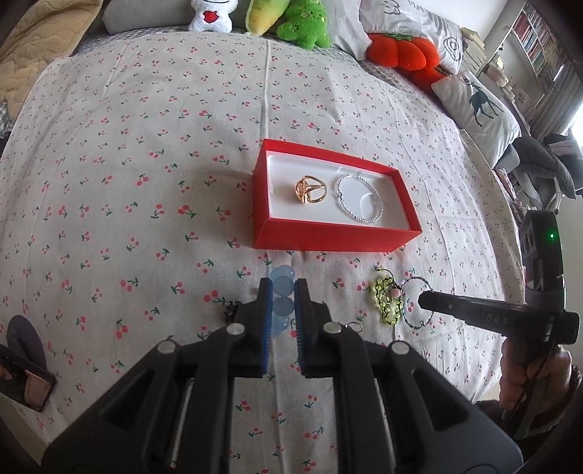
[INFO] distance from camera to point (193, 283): 178 mm
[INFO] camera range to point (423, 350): 201 mm
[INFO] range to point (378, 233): 206 mm
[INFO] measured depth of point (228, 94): 298 mm
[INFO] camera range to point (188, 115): 253 mm
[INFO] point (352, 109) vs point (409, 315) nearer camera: point (409, 315)
